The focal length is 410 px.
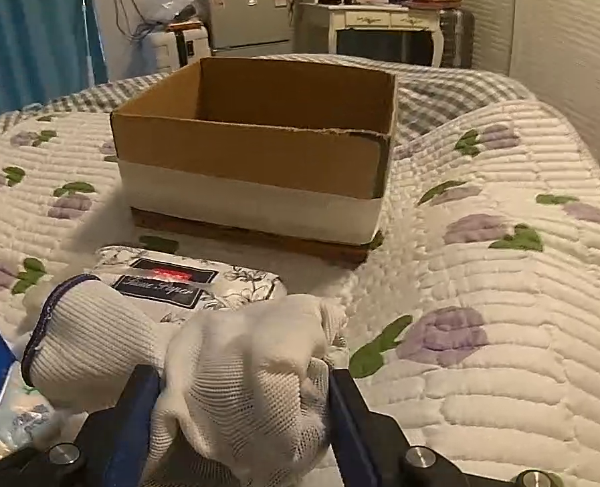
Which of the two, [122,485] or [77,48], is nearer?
[122,485]

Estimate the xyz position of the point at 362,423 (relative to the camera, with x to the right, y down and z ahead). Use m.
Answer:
(0.015, 0.040, 0.085)

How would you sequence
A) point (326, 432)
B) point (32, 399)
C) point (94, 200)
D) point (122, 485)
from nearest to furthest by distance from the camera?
point (122, 485), point (326, 432), point (32, 399), point (94, 200)

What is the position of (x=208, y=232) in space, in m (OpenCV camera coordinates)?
(-0.077, -0.009, 0.344)

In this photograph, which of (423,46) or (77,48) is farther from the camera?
(423,46)

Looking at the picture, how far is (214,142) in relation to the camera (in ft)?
0.934

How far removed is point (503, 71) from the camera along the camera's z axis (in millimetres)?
2213

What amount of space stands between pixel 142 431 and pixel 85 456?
21mm

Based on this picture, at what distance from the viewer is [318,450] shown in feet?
0.327

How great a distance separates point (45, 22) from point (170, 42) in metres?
0.803

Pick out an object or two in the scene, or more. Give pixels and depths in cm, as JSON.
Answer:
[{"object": "flat floral tissue pack", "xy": [189, 282], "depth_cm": 21.6}, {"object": "open cardboard box", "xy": [263, 155], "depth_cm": 28.4}, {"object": "white glove", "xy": [243, 375], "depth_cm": 10.2}]

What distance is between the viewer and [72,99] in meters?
0.590

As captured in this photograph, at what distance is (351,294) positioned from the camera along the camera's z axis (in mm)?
290

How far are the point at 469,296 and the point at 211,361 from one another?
148mm

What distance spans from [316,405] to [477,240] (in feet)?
0.625

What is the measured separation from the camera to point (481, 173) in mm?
365

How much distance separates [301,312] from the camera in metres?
0.119

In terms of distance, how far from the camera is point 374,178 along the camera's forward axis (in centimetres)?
28.3
